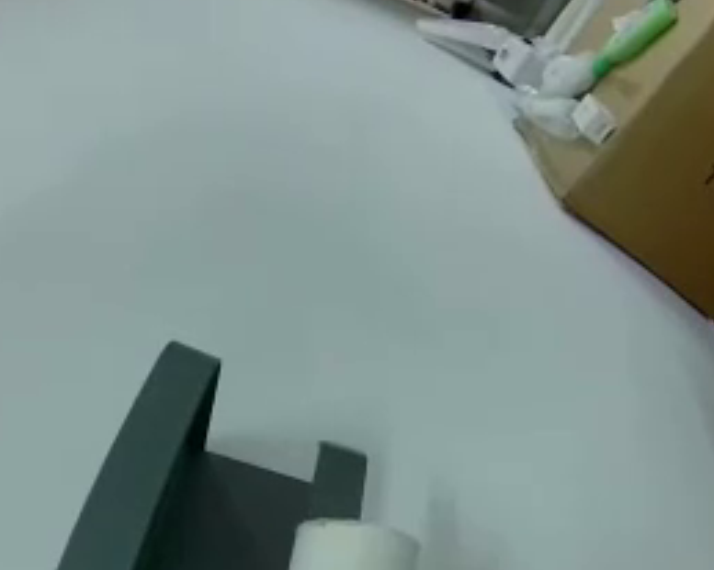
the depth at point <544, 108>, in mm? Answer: Around 917 millimeters
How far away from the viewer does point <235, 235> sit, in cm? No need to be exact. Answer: Around 36 centimeters
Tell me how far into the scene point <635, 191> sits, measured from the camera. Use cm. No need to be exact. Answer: Around 67 centimeters
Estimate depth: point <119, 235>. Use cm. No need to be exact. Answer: Around 32 centimeters
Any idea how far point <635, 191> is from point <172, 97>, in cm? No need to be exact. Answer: Around 71 centimeters
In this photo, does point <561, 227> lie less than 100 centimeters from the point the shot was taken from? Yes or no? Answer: Yes
